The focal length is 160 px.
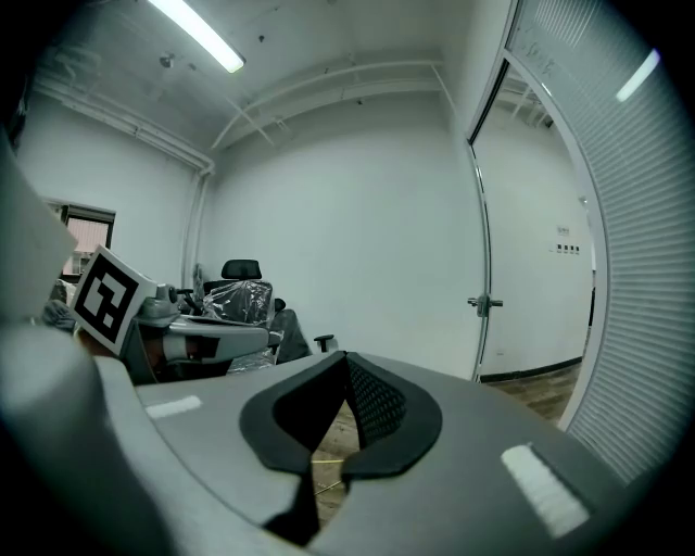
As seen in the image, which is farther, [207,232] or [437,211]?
[207,232]

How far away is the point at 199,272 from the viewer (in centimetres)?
178.6

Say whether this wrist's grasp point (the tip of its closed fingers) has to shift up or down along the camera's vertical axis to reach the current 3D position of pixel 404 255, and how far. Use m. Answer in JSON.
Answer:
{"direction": "up", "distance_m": 0.218}

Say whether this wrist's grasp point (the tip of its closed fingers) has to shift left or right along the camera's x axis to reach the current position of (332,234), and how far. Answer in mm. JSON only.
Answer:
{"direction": "left", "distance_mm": 146}

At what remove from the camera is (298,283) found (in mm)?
1642

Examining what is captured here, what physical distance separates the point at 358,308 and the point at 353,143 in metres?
1.76

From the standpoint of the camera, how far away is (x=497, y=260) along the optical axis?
2.871 ft

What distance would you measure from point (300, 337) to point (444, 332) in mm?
1370

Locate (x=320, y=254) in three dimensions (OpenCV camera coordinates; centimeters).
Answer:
(-27.2, -19.5, 158.4)

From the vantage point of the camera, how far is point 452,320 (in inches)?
49.21

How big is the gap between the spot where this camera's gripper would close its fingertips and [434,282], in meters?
1.42

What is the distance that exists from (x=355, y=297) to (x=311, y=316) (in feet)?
1.65

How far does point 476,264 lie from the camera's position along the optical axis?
46.00 inches

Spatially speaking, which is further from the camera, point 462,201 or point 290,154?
point 290,154

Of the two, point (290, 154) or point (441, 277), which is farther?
point (290, 154)

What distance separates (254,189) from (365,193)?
4.810 ft

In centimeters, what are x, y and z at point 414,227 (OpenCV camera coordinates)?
(58.2, -41.9, 137.1)

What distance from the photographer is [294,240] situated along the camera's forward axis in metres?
1.66

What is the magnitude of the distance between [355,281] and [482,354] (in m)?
1.23

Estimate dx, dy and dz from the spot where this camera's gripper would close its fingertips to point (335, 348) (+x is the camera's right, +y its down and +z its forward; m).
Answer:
(-0.128, 0.673, 1.431)

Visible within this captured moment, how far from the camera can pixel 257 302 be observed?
1.17 metres

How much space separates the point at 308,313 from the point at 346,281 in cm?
51.1

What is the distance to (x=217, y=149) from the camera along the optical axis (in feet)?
6.18

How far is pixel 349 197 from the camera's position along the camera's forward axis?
1526 mm

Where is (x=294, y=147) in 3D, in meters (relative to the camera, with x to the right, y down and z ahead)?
(-0.677, -1.605, 1.708)
